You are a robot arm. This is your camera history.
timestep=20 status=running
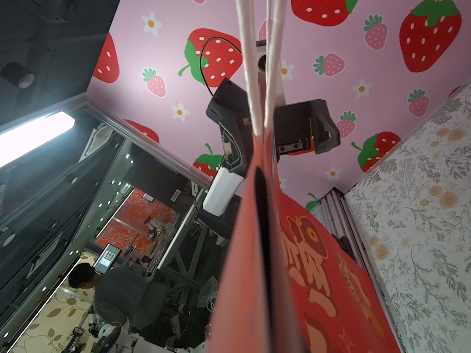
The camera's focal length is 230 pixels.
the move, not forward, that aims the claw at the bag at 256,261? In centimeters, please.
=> 0.1 to the left / 3.7 up
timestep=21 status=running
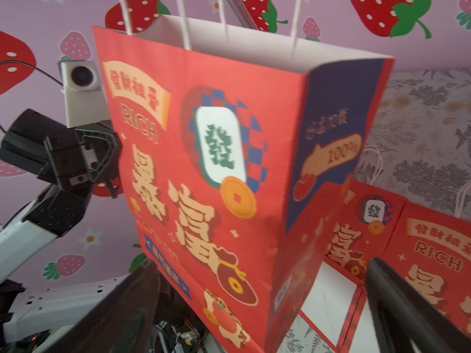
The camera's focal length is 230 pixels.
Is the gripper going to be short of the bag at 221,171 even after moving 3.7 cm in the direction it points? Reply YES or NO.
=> YES
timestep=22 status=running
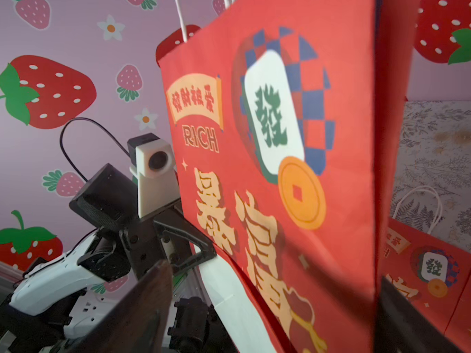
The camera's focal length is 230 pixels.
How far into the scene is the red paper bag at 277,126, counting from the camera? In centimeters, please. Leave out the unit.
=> 9.0
